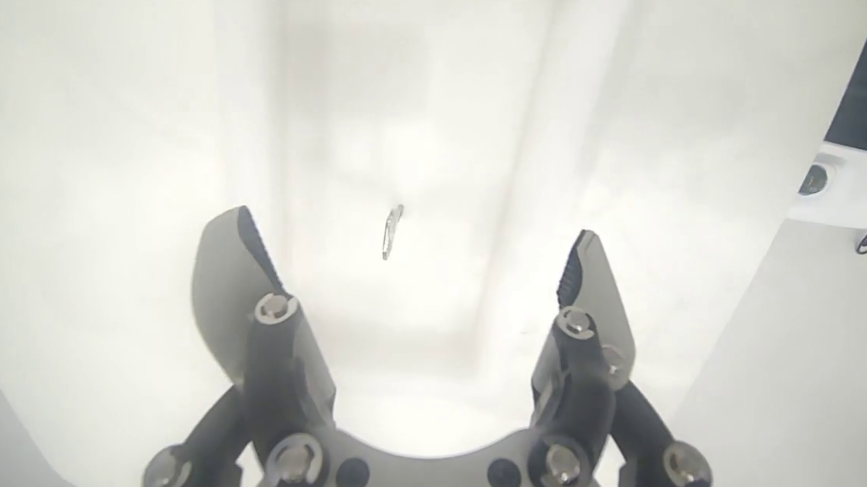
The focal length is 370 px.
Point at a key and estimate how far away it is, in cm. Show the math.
Position in the image: (390, 231)
Edges: (382, 257), (398, 204)
Apparent span = sqrt((398 - 382)**2 + (257 - 204)**2) = 55 px
Real span ~ 3.5 cm
Depth = focal length * real span / apparent span = 370 * 3.5 / 55 = 23.5 cm
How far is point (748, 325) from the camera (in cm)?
128.1
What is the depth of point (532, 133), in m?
0.21
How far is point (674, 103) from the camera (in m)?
0.20
